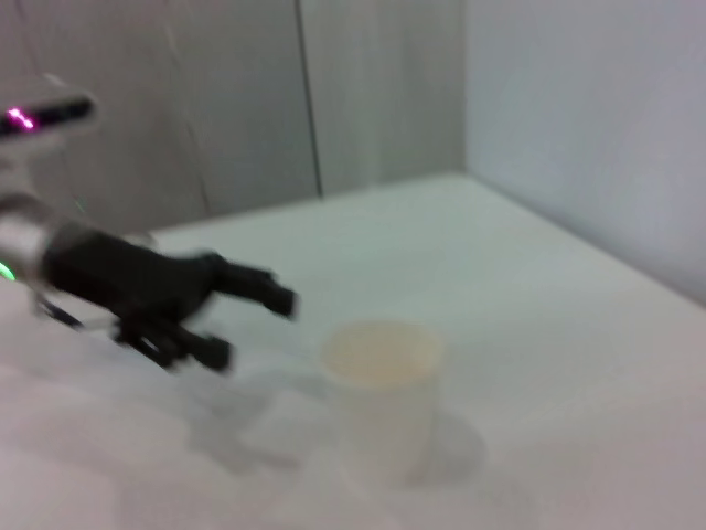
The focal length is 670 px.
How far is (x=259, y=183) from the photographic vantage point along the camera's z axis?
194.9 cm

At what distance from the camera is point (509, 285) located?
643 millimetres

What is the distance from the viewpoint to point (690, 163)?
574 millimetres

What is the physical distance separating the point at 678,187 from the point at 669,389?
19.9 centimetres

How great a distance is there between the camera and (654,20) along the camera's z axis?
0.577m

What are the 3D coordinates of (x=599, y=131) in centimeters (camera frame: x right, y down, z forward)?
(23.9, -13.5, 67.3)

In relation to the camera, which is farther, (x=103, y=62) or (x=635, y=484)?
(x=103, y=62)

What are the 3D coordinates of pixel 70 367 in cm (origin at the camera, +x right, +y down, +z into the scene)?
(-24.8, 8.6, 57.5)

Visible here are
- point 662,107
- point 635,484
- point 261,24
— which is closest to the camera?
point 635,484

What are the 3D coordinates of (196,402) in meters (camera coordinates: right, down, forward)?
(-0.126, 0.105, 0.516)

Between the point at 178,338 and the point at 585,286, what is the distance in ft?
1.301

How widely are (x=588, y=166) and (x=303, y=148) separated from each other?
50.91 inches

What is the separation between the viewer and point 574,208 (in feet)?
2.417

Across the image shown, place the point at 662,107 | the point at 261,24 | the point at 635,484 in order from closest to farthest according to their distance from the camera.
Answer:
the point at 635,484
the point at 662,107
the point at 261,24

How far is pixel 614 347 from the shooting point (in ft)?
1.769

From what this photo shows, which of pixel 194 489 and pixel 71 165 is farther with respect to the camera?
pixel 71 165

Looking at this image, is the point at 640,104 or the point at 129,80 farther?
the point at 129,80

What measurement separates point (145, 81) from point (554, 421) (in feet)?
5.341

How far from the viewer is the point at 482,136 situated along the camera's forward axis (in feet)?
2.887

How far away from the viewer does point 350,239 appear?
0.767 metres

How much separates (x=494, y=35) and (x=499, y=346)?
1.405 ft

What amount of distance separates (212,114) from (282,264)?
1245mm

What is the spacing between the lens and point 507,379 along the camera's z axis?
512 millimetres
